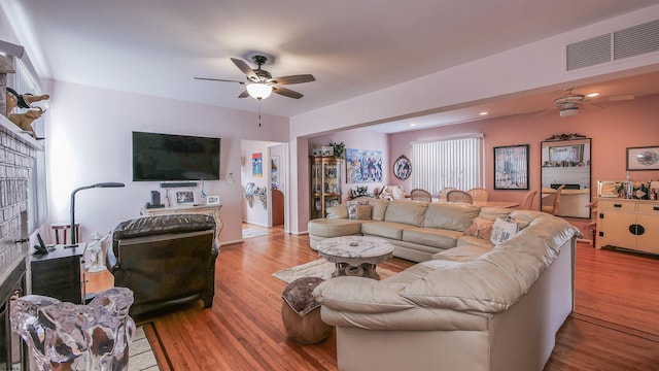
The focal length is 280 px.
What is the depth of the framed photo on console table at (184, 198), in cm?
486.3
